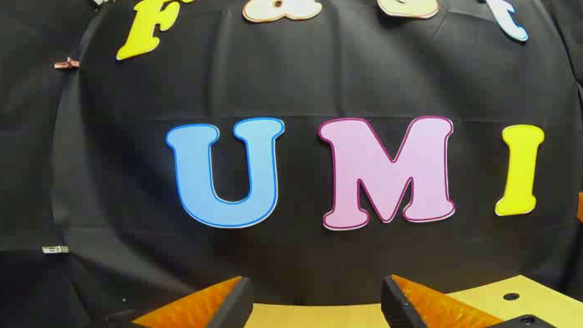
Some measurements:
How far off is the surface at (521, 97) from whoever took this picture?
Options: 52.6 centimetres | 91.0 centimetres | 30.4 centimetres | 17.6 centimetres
52.6 centimetres
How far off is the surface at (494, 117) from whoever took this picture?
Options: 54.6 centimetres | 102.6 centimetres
54.6 centimetres
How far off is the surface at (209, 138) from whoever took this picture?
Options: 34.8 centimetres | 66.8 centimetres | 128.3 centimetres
66.8 centimetres
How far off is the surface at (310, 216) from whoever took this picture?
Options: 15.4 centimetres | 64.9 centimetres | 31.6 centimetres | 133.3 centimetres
64.9 centimetres
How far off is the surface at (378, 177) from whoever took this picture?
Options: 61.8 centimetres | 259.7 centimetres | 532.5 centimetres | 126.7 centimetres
61.8 centimetres
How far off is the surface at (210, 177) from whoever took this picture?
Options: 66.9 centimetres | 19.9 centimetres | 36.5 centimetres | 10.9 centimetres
66.9 centimetres
